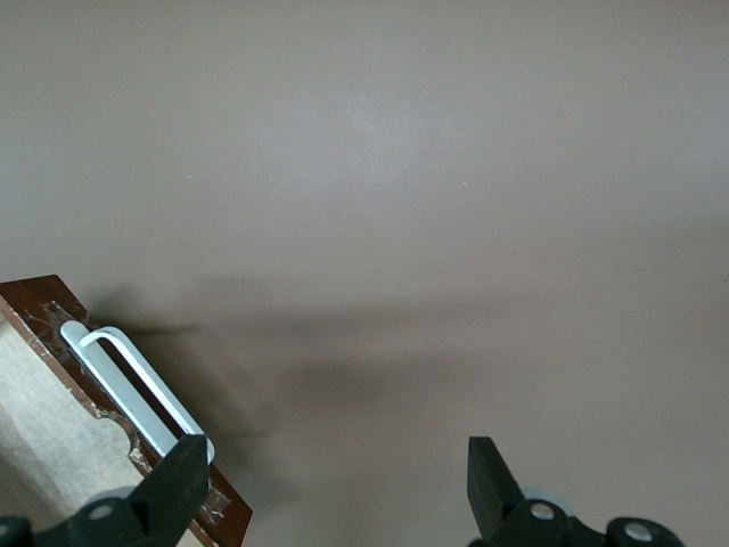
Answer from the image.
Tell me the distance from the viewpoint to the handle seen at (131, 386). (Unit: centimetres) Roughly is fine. 41 centimetres.
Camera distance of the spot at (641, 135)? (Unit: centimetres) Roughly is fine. 52 centimetres.
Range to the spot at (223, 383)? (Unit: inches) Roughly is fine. 23 inches.
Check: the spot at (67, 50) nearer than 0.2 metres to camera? No.
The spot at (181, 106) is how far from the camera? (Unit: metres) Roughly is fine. 0.52 metres.
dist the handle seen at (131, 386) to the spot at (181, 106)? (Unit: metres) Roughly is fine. 0.32 metres.
